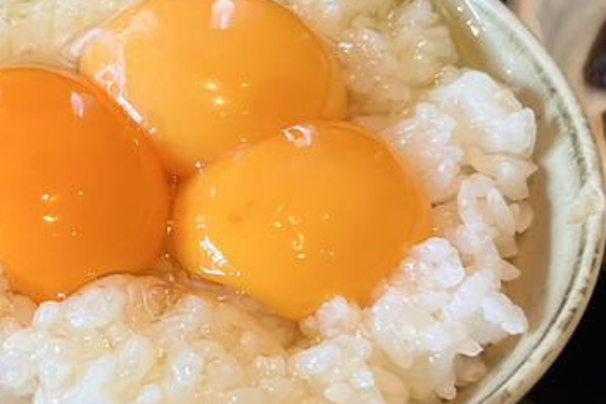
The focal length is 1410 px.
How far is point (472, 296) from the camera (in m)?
0.195
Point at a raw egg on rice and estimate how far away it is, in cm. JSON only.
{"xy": [42, 176], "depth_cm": 20.2}
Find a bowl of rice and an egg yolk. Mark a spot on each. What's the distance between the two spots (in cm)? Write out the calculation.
Bowl of rice: at (156, 334), depth ≈ 19.5 cm
Egg yolk: at (211, 69), depth ≈ 21.2 cm
Offset in the image plane ≈ 3.9 cm
Depth offset = 21.2 - 19.5 = 1.7 cm
Distance = √(offset in the image plane² + depth offset²) = √(3.9² + 1.7²) = 4.3 cm
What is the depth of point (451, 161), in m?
0.210
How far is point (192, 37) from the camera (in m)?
0.214
